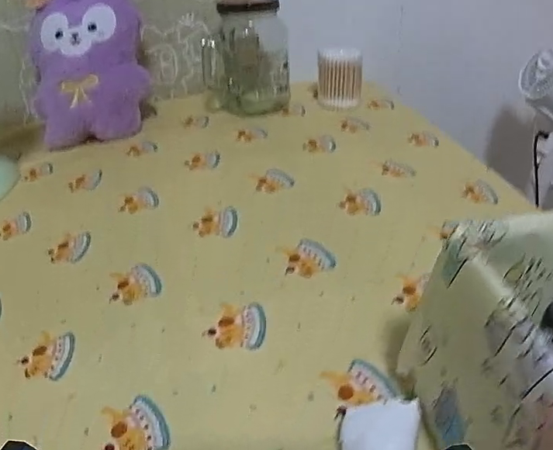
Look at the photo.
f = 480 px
Is it the surface at (545, 187) or the surface at (323, 353) that's closer to the camera? -> surface at (323, 353)
Please determine whether the surface at (357, 241) is closer to the camera than the surface at (163, 205). (yes/no) -> yes
From this vantage point, how far off is the surface at (336, 406)? Measure in cm. Leave out the unit. -> 22.8
Work out which of the surface at (406, 75) and the surface at (160, 431) is closer to the camera. -> surface at (160, 431)
